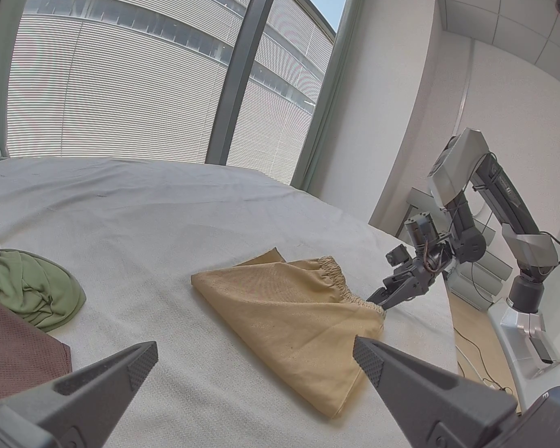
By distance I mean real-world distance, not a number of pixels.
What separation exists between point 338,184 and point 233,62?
1.45 m

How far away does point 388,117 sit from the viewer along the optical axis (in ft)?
5.87

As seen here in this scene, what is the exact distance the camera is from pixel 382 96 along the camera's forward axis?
1.77 meters

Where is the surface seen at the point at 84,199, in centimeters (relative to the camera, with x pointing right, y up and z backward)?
(-47.1, 7.0, -37.9)

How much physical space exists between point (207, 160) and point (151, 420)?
159.6cm

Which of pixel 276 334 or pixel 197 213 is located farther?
pixel 197 213

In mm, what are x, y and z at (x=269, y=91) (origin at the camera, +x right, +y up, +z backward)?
(-59, 1066, -1540)

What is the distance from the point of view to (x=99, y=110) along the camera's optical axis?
77.1cm

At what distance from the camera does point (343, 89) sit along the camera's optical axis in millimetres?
1927

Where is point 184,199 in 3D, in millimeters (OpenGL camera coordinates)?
(-289, 79, -593)

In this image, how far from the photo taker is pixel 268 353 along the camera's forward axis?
20.4 cm

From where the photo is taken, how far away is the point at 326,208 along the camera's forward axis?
3.840 ft

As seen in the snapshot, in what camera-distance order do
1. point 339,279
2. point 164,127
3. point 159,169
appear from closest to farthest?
point 339,279
point 159,169
point 164,127

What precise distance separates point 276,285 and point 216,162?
1.36 m

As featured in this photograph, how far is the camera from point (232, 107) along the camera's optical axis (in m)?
1.33

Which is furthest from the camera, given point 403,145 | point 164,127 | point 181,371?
point 403,145

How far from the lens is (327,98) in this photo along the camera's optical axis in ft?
6.25

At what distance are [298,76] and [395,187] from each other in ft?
5.15

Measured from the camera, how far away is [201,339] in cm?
21.3

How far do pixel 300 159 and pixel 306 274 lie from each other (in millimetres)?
1879

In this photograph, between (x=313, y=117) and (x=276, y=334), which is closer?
(x=276, y=334)

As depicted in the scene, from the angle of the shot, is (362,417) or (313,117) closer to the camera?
(362,417)

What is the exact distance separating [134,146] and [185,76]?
1.798 ft
